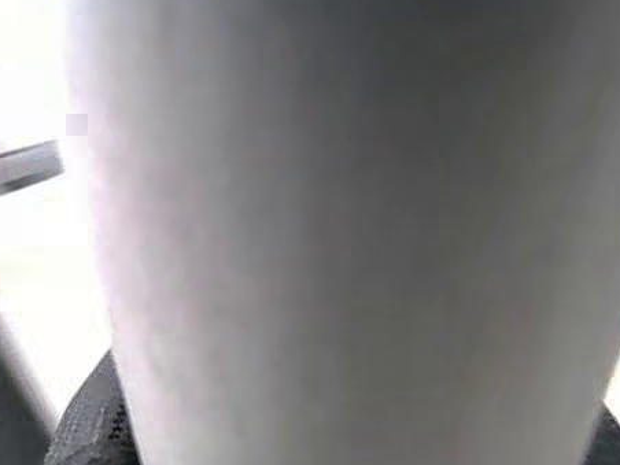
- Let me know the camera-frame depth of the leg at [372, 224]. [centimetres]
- Roughly 4.3 centimetres
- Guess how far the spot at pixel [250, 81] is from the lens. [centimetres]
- Roughly 4.0 centimetres
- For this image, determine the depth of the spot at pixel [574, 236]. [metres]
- Roughly 0.047 metres
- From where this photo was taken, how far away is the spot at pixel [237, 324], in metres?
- Roughly 0.049 metres
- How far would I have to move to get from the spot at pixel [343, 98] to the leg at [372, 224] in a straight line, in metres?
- Roughly 0.010 metres
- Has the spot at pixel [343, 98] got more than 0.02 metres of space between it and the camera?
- Yes
